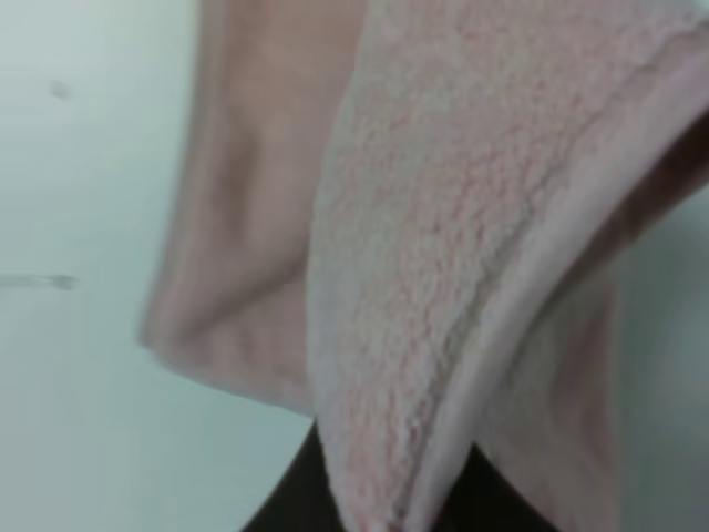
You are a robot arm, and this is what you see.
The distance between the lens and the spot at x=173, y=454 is 29.2 cm.
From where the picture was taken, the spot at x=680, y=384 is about 27.9 cm away.
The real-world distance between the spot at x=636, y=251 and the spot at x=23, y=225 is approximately 24.5 cm.
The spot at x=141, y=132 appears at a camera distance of 26.8 cm.
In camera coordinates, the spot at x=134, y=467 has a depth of 29.4 cm.
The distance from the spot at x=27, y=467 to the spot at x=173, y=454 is 6.3 cm.
